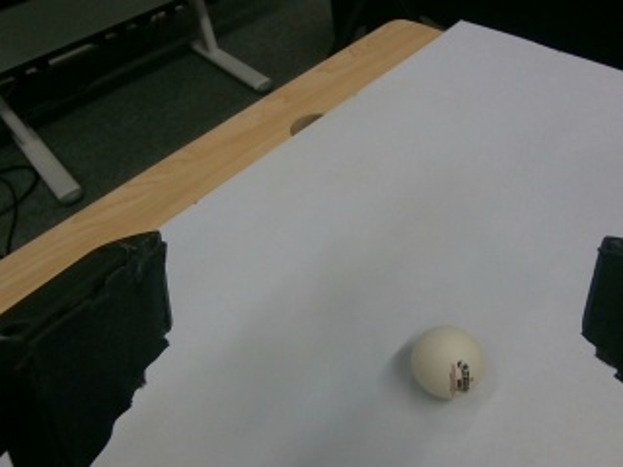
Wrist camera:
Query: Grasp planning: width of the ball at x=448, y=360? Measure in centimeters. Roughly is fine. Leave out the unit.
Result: 4
